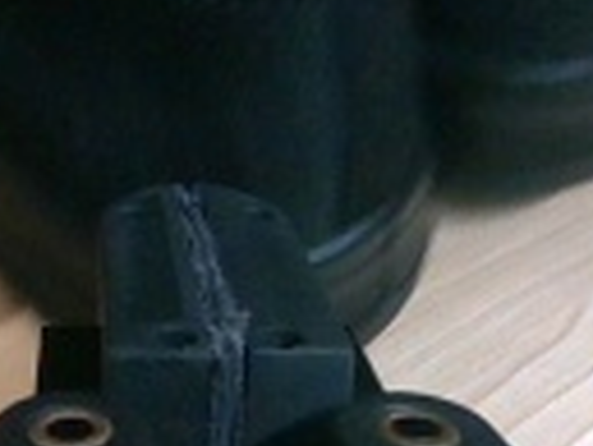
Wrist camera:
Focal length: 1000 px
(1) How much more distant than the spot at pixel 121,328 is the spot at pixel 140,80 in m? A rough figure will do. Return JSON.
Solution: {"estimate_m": 0.09}
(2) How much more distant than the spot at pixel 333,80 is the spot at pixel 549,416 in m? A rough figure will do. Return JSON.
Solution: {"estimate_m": 0.07}
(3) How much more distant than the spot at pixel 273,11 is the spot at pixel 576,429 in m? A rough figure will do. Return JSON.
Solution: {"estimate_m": 0.07}
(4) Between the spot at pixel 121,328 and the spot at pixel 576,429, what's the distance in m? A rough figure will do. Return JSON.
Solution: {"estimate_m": 0.18}
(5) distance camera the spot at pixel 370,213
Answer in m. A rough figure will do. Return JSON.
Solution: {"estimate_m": 0.19}
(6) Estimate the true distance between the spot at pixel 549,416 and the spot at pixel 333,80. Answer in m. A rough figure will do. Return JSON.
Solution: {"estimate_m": 0.11}
